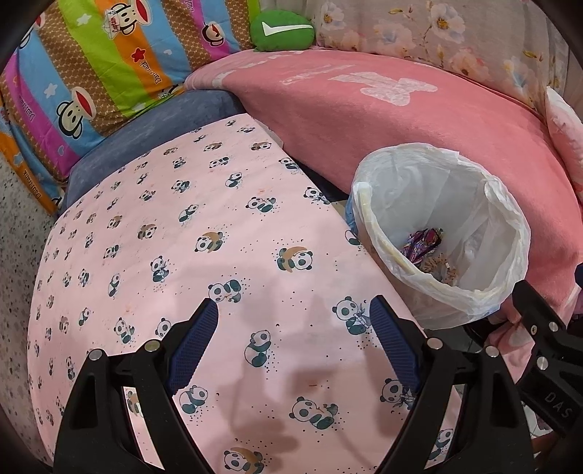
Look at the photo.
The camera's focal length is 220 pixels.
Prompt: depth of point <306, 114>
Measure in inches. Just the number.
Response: 18.6

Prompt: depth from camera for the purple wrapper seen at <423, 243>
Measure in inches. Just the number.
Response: 15.8

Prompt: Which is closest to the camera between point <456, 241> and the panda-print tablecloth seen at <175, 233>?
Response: panda-print tablecloth seen at <175, 233>

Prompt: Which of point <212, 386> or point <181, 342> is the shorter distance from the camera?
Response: point <181, 342>

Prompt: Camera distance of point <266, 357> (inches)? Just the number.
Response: 6.6

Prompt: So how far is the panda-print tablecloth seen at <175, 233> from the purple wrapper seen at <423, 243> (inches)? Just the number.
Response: 17.3

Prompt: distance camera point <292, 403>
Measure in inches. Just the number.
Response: 5.6

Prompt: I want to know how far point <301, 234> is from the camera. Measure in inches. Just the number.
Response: 9.3

